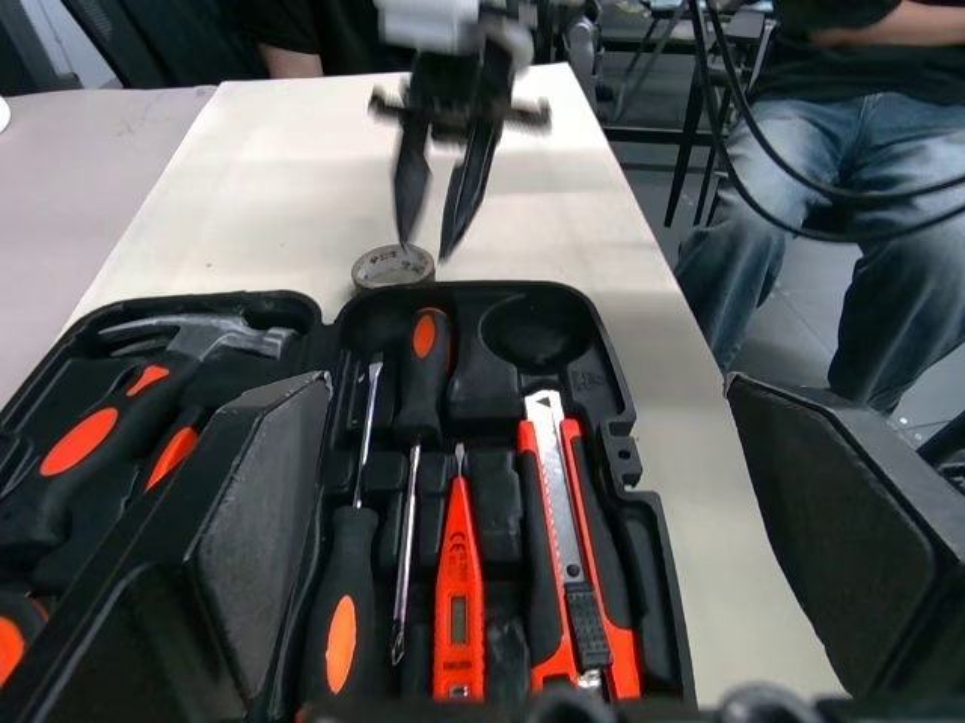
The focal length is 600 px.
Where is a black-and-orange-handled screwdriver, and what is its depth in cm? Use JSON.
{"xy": [460, 595], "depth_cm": 21.0}
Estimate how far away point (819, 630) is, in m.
0.075
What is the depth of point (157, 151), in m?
0.522
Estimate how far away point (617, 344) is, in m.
0.333
